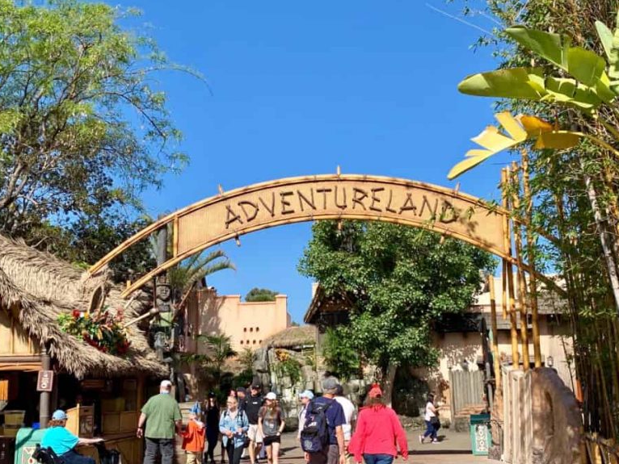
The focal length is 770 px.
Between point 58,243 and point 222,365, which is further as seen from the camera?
point 222,365

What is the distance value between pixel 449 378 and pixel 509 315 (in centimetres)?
1312

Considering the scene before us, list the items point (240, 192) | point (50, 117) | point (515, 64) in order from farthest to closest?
point (50, 117) → point (240, 192) → point (515, 64)

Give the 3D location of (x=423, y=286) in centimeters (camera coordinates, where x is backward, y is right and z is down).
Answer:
(-2665, 391, 186)

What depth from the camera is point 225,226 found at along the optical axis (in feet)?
48.5

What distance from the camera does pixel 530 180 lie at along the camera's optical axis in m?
8.75

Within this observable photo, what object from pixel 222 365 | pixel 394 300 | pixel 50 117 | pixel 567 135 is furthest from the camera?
pixel 222 365

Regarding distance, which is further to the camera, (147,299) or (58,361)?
(147,299)

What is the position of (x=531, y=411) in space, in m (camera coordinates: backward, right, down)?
(-13.13, 3.75, 3.05)

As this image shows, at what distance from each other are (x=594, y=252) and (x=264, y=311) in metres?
31.7

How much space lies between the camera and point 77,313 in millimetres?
12201

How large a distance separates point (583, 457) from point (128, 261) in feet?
65.0

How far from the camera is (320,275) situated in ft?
92.2

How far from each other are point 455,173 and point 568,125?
285 cm

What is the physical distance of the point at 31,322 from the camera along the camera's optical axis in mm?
11473

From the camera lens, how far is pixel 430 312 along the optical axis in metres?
26.6

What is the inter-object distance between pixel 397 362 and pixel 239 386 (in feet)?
26.6

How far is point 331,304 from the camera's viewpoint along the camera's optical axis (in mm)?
29167

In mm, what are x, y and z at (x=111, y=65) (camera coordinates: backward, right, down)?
(-22194, -5683, -4762)

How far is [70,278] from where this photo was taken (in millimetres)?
14528

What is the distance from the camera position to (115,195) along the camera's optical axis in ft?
77.4

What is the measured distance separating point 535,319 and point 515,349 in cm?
133

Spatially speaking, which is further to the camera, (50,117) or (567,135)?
(50,117)
